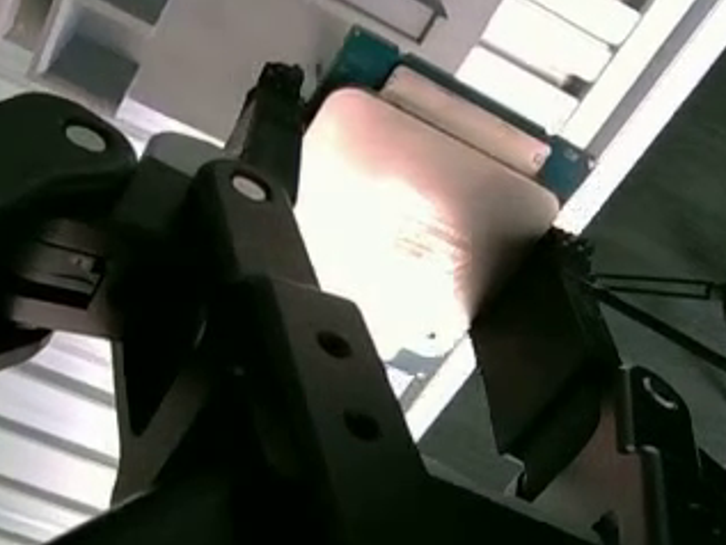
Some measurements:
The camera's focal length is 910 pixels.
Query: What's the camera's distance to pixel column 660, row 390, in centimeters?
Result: Around 12.0 centimeters.
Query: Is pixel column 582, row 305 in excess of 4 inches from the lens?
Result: Yes.
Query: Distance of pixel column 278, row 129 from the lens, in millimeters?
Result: Around 130 millimeters.
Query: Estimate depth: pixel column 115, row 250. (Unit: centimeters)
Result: Around 10.2 centimeters.
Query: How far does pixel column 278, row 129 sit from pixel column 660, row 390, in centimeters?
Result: Around 6.3 centimeters.
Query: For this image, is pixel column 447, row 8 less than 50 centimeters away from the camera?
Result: Yes.
